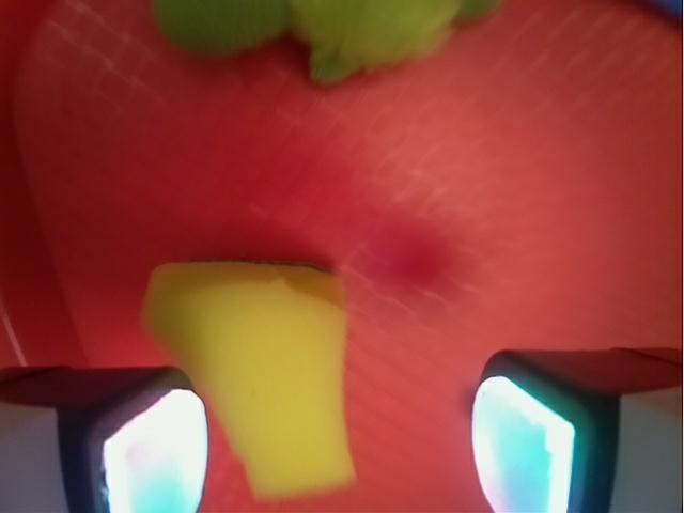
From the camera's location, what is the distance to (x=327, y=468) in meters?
0.089

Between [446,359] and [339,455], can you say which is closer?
[339,455]

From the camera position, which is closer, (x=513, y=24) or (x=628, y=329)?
(x=513, y=24)

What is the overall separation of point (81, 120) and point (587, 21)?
0.154 meters

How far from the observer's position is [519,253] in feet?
0.371

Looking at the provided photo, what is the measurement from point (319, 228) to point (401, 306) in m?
0.037

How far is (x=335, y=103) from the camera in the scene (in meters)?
0.099

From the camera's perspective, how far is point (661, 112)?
0.341 ft

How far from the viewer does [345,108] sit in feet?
0.327

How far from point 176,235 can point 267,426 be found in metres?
0.061

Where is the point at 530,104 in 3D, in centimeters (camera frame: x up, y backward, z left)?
(4.7, -10.2, -6.2)

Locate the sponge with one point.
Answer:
[263,369]

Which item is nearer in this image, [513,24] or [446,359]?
[513,24]

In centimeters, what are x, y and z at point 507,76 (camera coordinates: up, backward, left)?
(5.5, -10.0, -5.4)

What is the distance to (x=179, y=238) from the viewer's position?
0.107 metres

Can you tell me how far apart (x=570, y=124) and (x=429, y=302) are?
2.80 inches

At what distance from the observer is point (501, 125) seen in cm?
10.3

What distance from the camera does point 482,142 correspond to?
104 mm
